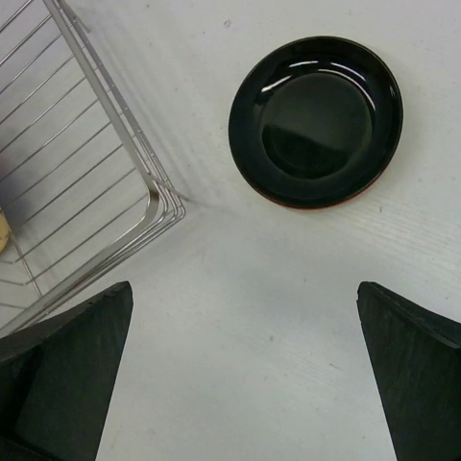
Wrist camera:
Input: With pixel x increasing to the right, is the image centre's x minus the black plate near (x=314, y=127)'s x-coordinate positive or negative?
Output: Negative
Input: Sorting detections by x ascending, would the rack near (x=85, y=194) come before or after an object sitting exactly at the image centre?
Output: Before
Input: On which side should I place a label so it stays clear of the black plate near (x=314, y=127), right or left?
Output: Left
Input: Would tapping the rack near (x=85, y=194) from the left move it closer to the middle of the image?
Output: Yes
